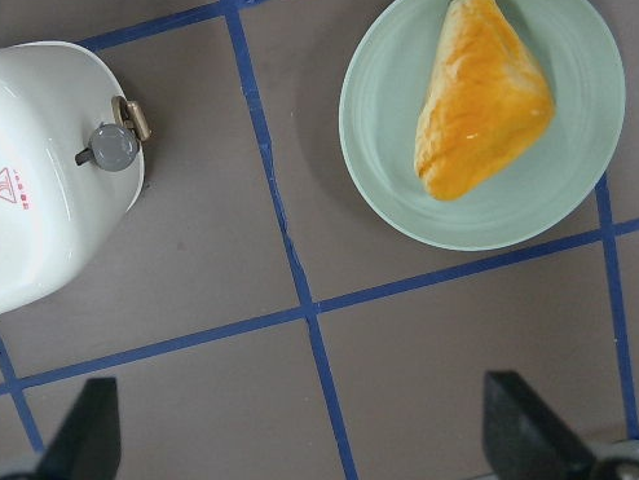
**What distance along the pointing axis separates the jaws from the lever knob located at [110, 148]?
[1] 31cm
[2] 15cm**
2

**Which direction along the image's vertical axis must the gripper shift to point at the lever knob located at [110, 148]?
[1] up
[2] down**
1

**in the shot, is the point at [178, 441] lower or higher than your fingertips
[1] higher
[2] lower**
2

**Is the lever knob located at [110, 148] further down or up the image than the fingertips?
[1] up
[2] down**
1

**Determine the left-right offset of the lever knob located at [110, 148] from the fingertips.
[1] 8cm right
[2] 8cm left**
2

